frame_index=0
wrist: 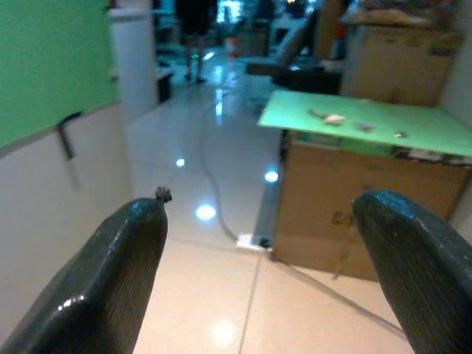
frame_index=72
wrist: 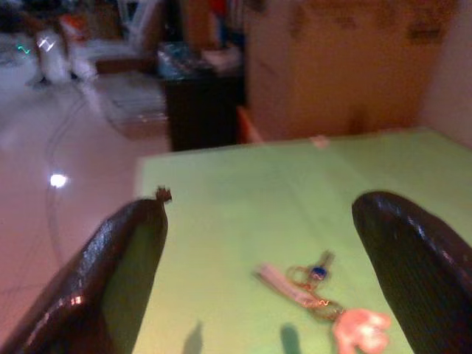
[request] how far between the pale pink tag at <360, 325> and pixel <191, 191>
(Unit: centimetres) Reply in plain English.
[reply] Somewhere around 29.3 cm.
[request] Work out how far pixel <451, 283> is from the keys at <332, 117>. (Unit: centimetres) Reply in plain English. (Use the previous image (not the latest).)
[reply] Best guess: 81.9 cm.
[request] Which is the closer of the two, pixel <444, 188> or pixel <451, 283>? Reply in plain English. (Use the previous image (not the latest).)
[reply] Going with pixel <451, 283>.
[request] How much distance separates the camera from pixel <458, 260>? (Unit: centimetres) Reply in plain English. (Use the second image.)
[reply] It's roughly 6.2 cm from the lens.
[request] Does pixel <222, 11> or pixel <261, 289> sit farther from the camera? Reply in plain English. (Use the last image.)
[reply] Looks like pixel <222, 11>.
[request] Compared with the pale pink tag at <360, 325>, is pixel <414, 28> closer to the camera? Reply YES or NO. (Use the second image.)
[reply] NO.
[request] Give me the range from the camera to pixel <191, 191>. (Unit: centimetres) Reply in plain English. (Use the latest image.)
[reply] Approximately 46.5 cm.
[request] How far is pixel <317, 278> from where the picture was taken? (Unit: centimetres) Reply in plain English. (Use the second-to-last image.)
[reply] Pixel <317, 278> sits about 107.7 cm away.
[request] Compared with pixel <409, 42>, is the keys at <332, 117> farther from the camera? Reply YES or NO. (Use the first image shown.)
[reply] NO.
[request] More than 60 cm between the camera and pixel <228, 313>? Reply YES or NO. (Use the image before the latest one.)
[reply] YES.
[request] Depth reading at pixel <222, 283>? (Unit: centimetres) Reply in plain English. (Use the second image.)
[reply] Close to 32.1 cm.
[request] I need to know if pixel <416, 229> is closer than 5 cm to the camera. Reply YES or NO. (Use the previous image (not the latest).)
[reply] NO.
